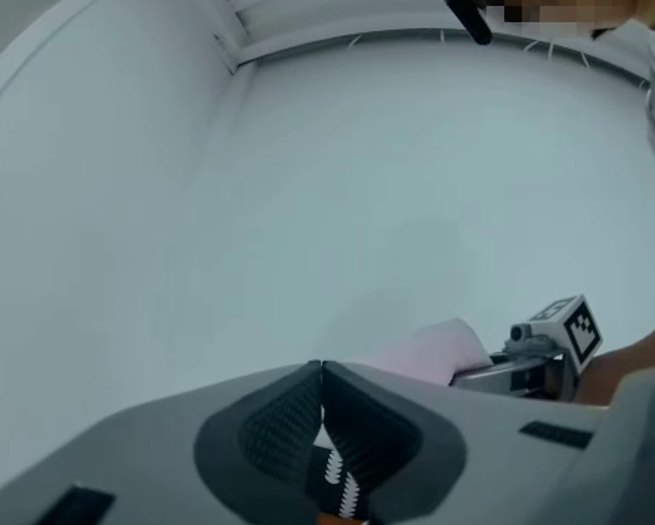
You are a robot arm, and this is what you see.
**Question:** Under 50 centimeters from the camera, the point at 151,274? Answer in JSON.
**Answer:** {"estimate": false}

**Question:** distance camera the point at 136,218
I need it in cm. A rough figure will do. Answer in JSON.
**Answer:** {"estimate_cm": 79}

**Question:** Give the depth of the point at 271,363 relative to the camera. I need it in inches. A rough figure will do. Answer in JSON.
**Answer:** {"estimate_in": 30}

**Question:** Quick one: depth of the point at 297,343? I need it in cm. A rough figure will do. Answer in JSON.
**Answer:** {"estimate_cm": 77}

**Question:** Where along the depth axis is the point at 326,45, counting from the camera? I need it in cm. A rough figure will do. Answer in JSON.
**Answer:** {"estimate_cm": 114}

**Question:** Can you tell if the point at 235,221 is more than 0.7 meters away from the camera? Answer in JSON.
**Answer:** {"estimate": true}

